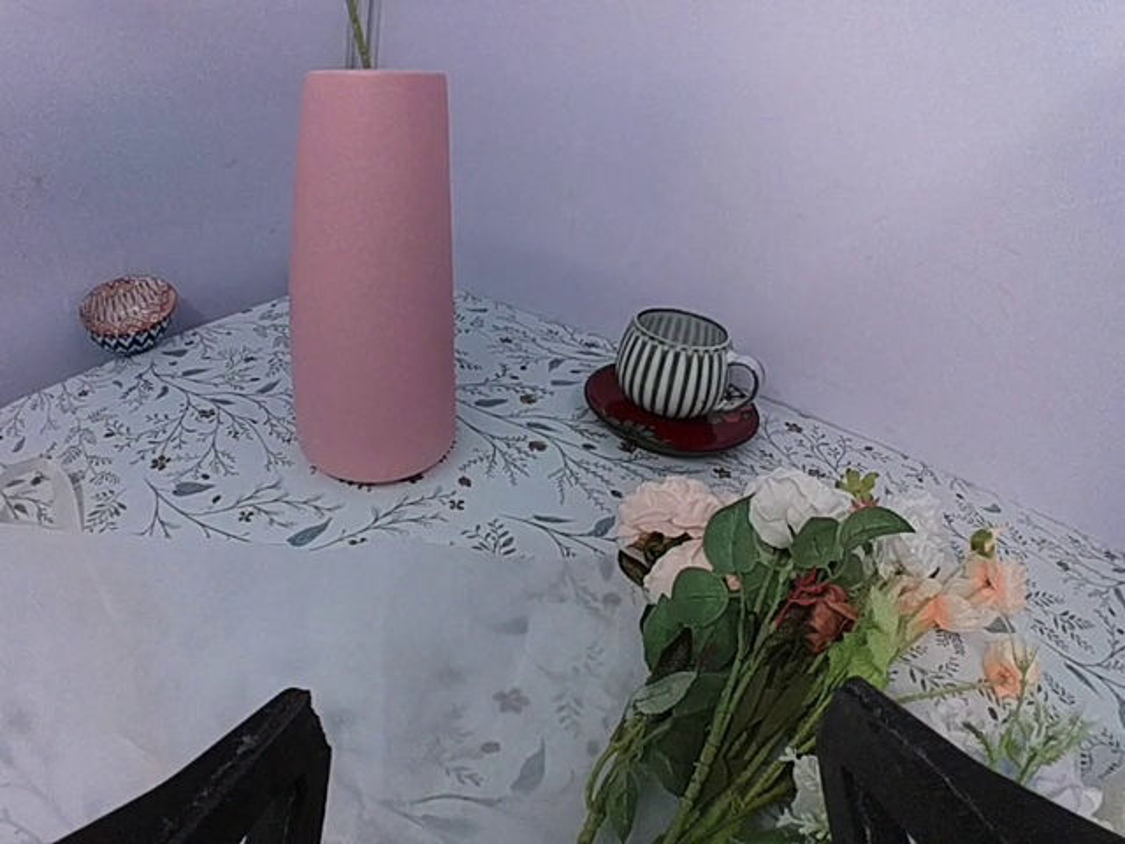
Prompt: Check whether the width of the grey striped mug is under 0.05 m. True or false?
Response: false

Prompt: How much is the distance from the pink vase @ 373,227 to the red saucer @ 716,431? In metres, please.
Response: 0.323 m

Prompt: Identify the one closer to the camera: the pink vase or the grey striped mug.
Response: the pink vase

